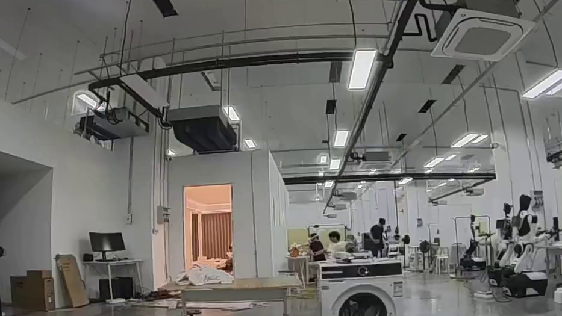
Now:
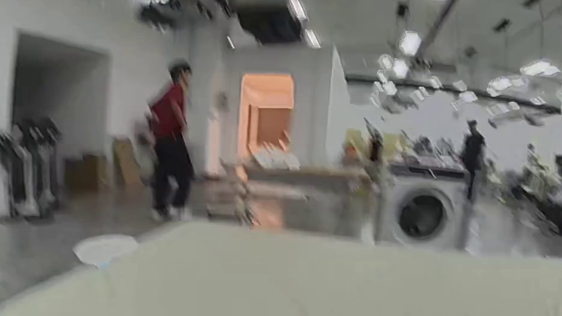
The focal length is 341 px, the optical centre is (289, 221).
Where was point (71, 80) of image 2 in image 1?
[14, 195]
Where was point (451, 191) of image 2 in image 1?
[388, 285]
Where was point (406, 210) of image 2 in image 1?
[347, 311]
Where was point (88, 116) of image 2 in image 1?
[31, 232]
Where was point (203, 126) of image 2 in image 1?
[146, 240]
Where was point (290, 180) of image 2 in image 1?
[228, 295]
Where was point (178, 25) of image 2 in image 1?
[117, 139]
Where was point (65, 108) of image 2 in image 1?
[8, 223]
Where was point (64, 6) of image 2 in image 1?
[6, 120]
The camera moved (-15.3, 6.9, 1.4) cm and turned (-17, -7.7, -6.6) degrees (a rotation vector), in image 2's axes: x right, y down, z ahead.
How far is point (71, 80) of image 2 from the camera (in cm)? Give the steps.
Same point in image 1: (14, 195)
Lens distortion: too large to triangulate
Depth ≈ 493.0 cm
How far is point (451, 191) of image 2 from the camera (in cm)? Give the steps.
Same point in image 1: (388, 285)
Lens distortion: too large to triangulate
Depth ≈ 225.1 cm
